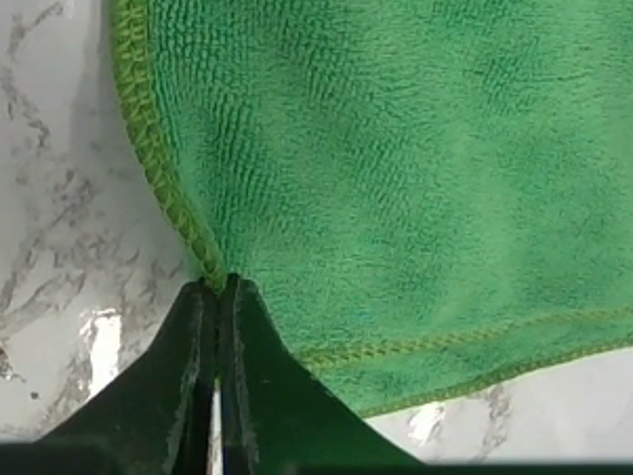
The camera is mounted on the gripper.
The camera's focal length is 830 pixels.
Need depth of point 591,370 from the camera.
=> about 0.259 meters
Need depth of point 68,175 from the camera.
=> about 0.136 meters
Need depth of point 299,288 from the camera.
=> about 0.166 meters
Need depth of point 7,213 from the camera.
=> about 0.135 meters
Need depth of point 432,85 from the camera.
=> about 0.153 meters
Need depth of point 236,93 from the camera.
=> about 0.136 meters
